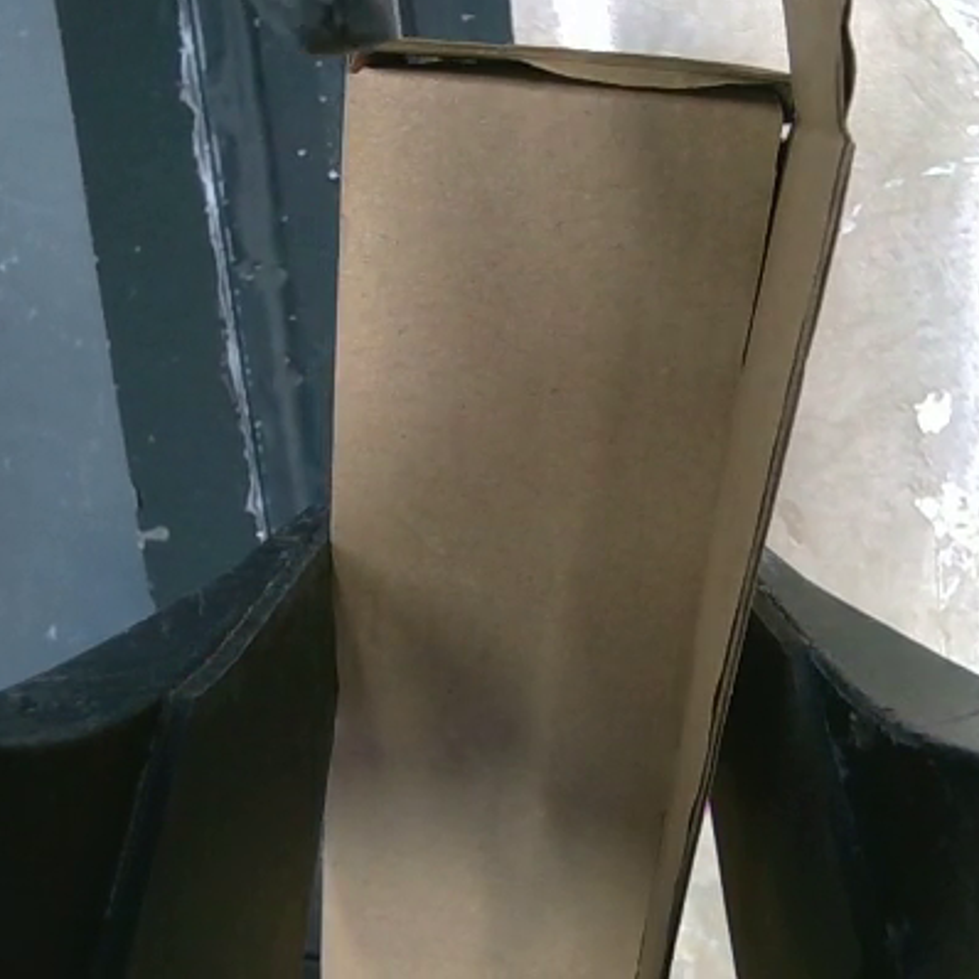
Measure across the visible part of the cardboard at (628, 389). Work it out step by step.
Actual size ~ 5.3 cm
Opposite edges: (338, 380), (793, 395)
Size in pixels = sqrt((793 - 338)**2 + (395 - 380)**2) = 455 px
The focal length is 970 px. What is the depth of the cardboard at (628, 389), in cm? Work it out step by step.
Distance = focal length * actual size / size in pixels = 970 * 5.3 / 455 = 11.3 cm
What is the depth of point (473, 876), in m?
0.132
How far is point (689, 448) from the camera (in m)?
0.111
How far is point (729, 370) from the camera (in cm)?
10.8
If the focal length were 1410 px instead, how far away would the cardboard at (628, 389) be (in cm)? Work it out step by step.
Distance = focal length * actual size / size in pixels = 1410 * 5.3 / 455 = 16.4 cm
